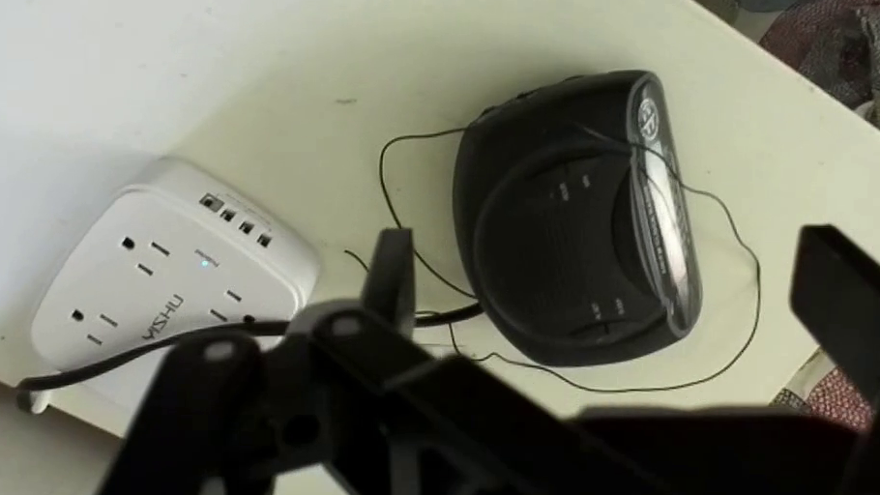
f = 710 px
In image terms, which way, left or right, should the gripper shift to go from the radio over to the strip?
left
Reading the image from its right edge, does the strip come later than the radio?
yes
